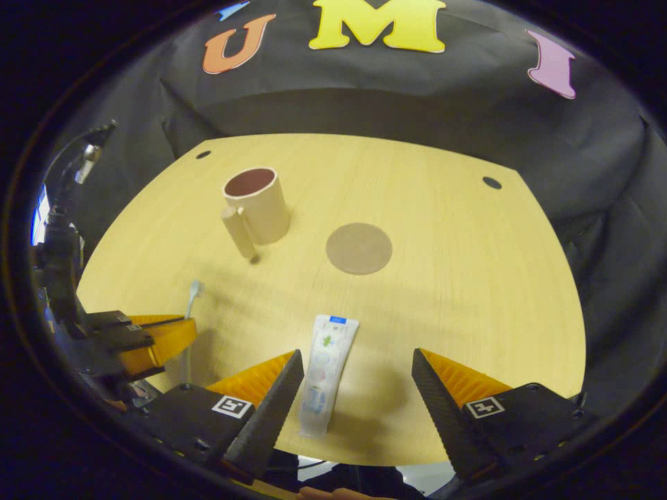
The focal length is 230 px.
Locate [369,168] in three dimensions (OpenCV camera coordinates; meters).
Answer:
(0.073, -0.201, 0.452)

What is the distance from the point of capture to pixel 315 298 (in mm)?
270

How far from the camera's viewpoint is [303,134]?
60.7cm

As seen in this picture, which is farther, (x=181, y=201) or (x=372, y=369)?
(x=181, y=201)

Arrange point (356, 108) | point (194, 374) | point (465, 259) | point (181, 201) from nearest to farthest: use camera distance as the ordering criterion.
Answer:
point (194, 374)
point (465, 259)
point (181, 201)
point (356, 108)

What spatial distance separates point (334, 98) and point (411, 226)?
1.591ft

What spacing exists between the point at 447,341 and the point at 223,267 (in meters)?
0.33

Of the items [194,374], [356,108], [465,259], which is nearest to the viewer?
[194,374]

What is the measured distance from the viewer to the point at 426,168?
1.485ft

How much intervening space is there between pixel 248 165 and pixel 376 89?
40.2 centimetres

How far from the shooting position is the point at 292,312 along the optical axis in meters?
0.26

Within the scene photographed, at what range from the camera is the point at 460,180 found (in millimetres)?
421

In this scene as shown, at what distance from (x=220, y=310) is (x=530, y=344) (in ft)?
1.41

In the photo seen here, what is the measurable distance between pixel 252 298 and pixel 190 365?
14.6cm

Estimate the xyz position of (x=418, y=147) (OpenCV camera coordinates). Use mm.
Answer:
(225, -325, 527)

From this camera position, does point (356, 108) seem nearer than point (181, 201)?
No

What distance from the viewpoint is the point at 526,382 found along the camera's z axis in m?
0.15

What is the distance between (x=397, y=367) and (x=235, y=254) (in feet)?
0.93

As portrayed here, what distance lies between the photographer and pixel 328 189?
1.343 feet

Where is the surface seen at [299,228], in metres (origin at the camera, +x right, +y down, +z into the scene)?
(-0.054, -0.038, 0.347)

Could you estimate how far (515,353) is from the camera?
0.612 feet

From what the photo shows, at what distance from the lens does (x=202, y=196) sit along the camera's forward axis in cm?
43.0

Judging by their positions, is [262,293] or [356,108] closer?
[262,293]
